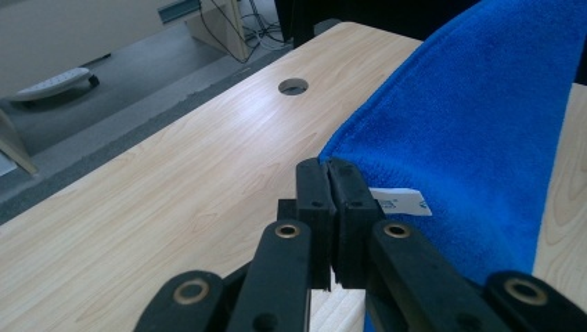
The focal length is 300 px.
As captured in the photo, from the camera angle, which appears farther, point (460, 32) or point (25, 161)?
point (25, 161)

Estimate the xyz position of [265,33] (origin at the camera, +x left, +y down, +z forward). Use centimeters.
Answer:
(18.4, -84.1, 190.4)

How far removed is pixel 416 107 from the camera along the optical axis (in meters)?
0.16

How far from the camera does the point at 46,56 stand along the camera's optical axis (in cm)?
113.8

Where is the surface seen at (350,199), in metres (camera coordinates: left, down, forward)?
(-0.015, 0.009, 0.080)

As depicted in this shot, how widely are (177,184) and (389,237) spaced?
0.35 m

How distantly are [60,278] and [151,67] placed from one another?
5.702 feet

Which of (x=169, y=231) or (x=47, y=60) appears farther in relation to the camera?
(x=47, y=60)

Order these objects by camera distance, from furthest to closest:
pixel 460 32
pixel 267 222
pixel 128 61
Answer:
1. pixel 128 61
2. pixel 267 222
3. pixel 460 32

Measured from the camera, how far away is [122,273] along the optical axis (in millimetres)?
301

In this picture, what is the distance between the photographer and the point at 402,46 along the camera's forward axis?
0.55 metres

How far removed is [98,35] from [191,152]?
3.849 feet

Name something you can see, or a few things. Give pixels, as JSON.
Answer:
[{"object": "small white label", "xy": [402, 202]}]

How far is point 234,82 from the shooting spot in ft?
5.25

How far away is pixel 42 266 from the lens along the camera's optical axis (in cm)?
31.4

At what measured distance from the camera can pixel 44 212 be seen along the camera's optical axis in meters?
0.36

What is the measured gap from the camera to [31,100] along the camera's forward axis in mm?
1529

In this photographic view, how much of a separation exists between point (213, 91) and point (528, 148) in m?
1.53
